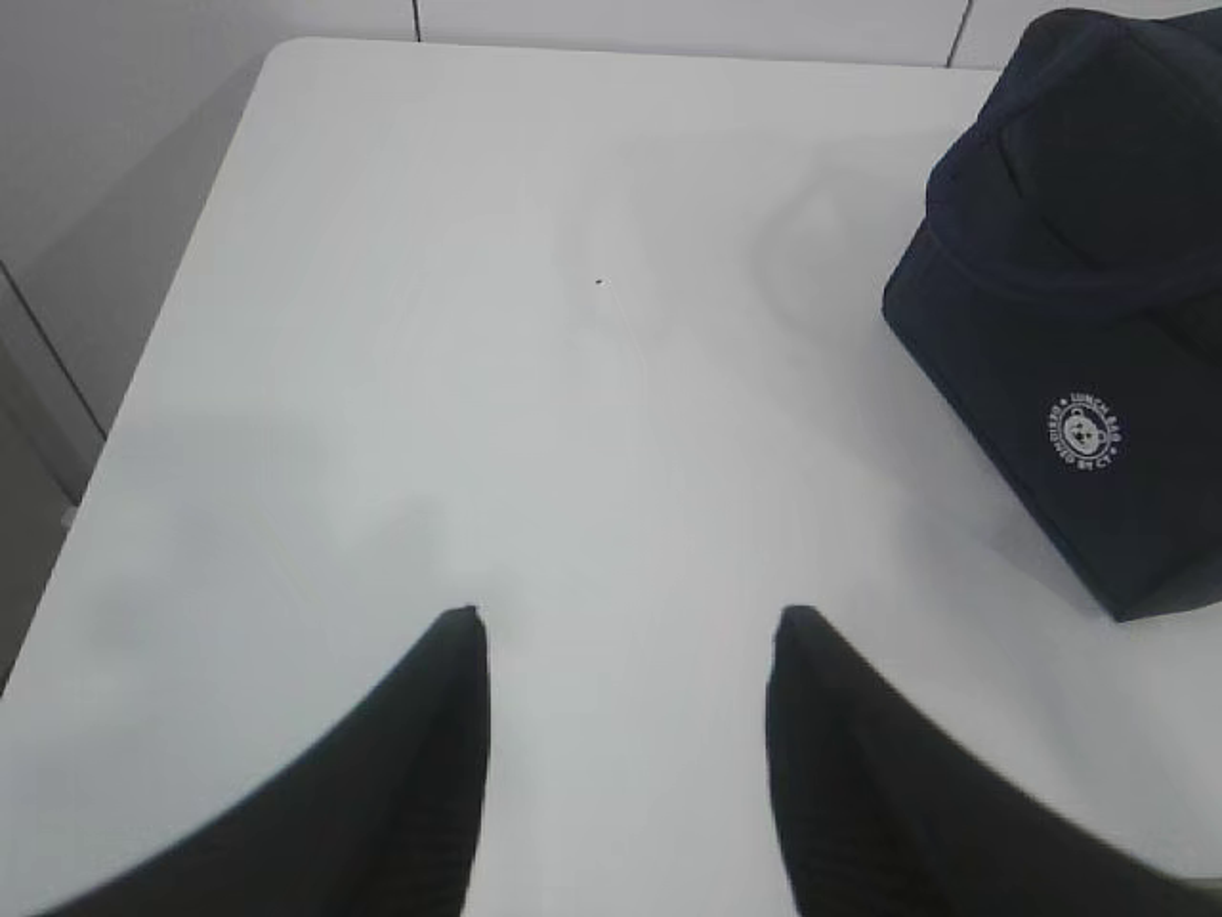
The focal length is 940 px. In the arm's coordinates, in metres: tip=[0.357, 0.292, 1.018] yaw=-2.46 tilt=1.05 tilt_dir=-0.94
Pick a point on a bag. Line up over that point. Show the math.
Bag: at (1054, 295)
Where the gripper would land: below the image
Error right in the image ≈ 0.170 m
Error up in the image ≈ 0.207 m
Image right, in the arm's axes = (cos(yaw), sin(yaw)) = (cos(-2.46), sin(-2.46)) = (-0.777, -0.630)
Image up, in the arm's axes = (-sin(yaw), cos(yaw)) = (0.630, -0.777)
Move = error right × image right + error up × image up = 0.170 × (-0.777, -0.630) + 0.207 × (0.630, -0.777) = (-0.002, -0.268) m
Target = tip + move = (0.357, 0.292) + (-0.002, -0.268) = (0.355, 0.024) m
Length of the move = √((-0.002)² + (-0.268)²) = 0.268 m
Lined up before the move (within 0.02 m)? 0.268 ≥ 0.02, so no
